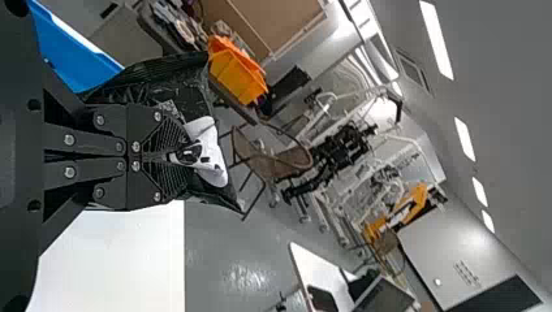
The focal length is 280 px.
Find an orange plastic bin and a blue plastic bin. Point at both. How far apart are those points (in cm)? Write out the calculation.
Orange plastic bin: pixel (234, 77), depth: about 146.8 cm
Blue plastic bin: pixel (69, 48), depth: about 49.9 cm
Difference across the image: about 25.7 cm
Depth difference = 146.8 - 49.9 = 96.9 cm
Straight-line distance = sqrt(difference across the image^2 + depth difference^2) = sqrt(25.7^2 + 96.9^2) = 100.3 cm
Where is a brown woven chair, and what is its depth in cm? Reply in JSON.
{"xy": [283, 163], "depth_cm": 196.6}
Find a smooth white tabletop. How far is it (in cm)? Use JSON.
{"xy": [124, 259], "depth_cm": 39.6}
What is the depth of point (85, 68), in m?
0.52
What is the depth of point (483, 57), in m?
3.06
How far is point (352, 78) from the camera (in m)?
5.38
